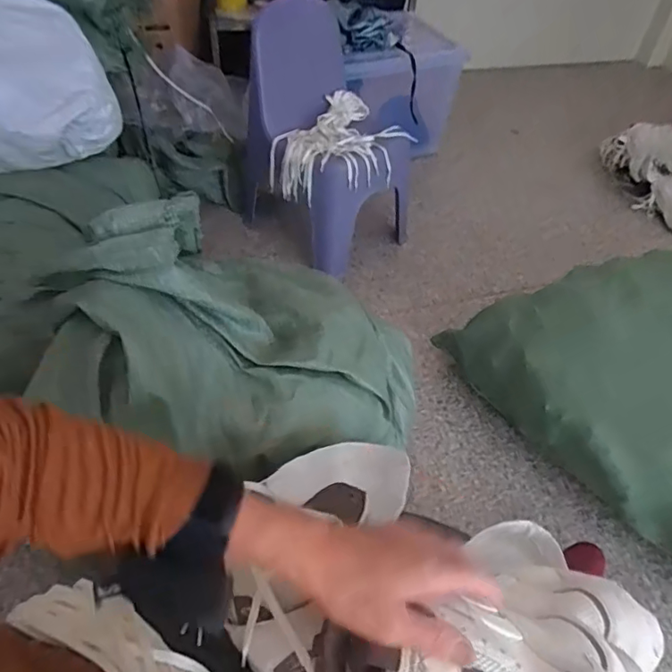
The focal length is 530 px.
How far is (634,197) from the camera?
176.1 cm

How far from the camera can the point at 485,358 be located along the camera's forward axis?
1.110 m

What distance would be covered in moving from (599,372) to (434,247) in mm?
734

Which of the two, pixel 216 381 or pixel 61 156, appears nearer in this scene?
pixel 216 381

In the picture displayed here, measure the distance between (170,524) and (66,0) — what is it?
131.6 centimetres

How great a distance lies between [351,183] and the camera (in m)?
1.261

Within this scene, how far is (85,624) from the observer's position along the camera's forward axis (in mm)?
440

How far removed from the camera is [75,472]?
1.069 feet

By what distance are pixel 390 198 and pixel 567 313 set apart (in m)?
0.779

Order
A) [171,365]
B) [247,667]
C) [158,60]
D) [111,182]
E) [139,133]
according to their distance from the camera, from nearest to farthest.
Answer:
[247,667] → [171,365] → [111,182] → [139,133] → [158,60]

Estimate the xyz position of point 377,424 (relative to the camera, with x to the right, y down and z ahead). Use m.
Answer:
(0.057, 0.122, 0.724)

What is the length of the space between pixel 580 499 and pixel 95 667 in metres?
0.916

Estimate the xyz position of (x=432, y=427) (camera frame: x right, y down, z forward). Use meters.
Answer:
(0.207, 0.196, 1.122)

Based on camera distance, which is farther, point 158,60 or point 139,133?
point 158,60

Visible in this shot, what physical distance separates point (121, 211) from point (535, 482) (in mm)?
893

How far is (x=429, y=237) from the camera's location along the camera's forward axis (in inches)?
61.85

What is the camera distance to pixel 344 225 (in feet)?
4.585

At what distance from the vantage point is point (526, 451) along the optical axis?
3.569 ft

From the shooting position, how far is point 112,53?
1316mm

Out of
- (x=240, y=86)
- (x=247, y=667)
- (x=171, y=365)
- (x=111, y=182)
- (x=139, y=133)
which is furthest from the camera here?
(x=240, y=86)

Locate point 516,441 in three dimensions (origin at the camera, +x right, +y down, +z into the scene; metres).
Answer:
(0.380, 0.221, 1.105)

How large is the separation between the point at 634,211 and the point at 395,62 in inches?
35.51
